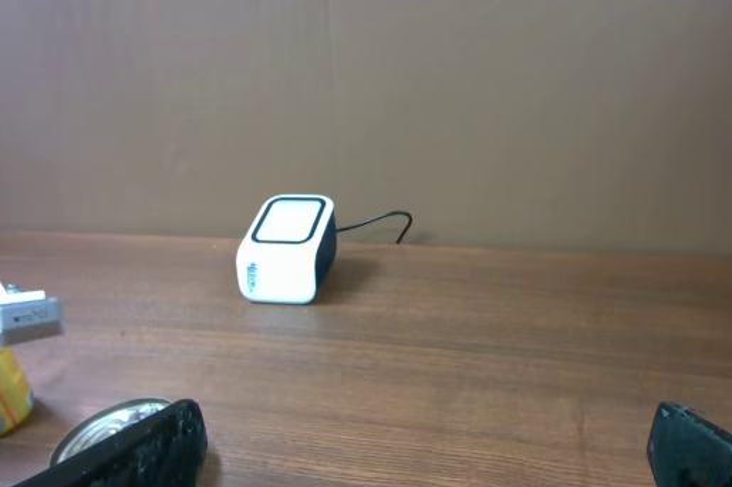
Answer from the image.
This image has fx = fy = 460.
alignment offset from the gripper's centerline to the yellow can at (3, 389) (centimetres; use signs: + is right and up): [-32, -16]
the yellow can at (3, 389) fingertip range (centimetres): 40
